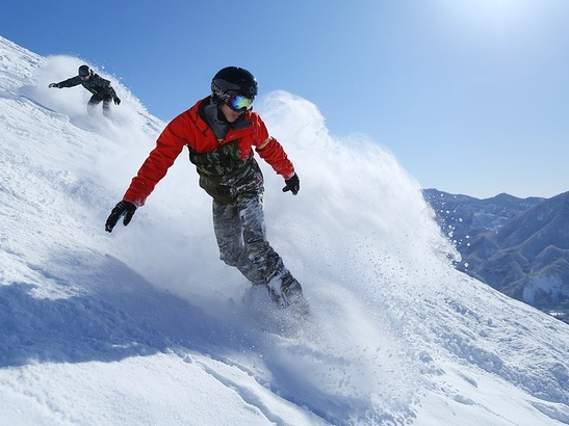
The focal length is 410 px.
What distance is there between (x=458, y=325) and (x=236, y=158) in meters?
6.68

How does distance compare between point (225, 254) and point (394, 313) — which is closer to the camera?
point (225, 254)

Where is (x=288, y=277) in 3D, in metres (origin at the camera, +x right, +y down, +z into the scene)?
(0.05, 0.67, 4.25)

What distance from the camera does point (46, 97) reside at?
1163 cm

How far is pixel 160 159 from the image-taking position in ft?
12.5

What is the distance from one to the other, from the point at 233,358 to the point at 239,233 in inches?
71.1

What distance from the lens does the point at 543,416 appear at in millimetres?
6050

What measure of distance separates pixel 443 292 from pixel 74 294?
32.0ft

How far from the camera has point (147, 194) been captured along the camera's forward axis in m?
3.69

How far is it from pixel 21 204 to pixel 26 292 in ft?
6.34

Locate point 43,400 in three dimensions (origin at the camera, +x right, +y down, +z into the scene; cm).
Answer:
(-95, 74, 164)

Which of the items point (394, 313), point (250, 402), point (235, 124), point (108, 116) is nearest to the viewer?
point (250, 402)

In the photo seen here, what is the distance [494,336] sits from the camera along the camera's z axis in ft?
30.2

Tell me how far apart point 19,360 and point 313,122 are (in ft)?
33.5

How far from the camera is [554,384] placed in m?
7.71

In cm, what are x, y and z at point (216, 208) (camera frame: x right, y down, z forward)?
(-74, -5, 454)

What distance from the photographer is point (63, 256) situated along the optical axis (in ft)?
10.7

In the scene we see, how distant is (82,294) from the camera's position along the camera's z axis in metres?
2.72

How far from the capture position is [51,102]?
1144 centimetres

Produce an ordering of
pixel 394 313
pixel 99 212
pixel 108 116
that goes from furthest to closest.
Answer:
1. pixel 108 116
2. pixel 394 313
3. pixel 99 212

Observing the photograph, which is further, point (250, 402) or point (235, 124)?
point (235, 124)

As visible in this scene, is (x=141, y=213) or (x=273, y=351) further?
(x=141, y=213)

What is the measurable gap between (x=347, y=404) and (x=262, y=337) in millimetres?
942
